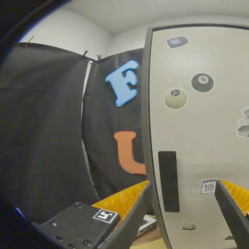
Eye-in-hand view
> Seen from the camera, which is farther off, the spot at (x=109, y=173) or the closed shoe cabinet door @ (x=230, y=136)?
The spot at (x=109, y=173).
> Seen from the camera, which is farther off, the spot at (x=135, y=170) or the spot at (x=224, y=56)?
The spot at (x=135, y=170).
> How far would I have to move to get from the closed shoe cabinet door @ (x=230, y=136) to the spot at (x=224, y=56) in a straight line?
Approx. 8.4in.
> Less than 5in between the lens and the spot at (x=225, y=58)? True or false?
False.
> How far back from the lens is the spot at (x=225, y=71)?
Approx. 7.6in.
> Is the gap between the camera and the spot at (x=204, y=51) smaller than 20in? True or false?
True.
